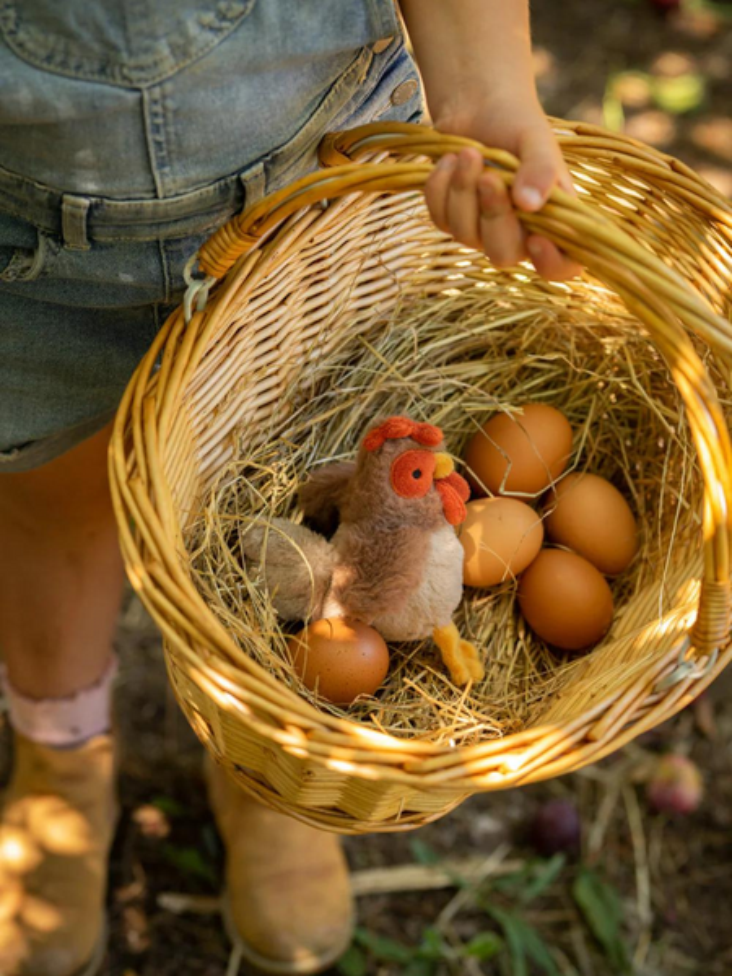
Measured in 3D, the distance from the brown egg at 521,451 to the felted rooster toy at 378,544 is 11.0 centimetres.
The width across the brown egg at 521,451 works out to 4.5 centimetres.
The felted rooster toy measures 12.7 centimetres across.
